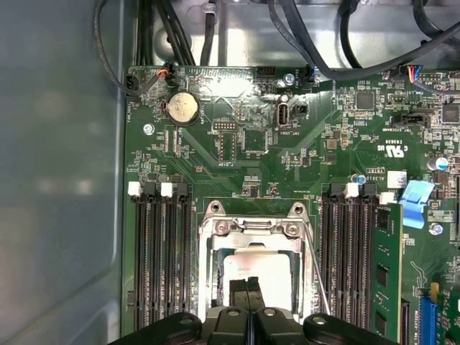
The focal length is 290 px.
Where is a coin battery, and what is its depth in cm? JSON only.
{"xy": [182, 108], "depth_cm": 18.8}
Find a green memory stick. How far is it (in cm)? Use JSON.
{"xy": [385, 266], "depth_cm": 17.0}
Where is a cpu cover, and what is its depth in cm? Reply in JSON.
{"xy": [214, 243], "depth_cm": 18.6}
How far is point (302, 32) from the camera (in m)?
0.142
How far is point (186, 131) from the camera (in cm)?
19.4
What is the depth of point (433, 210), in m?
0.190
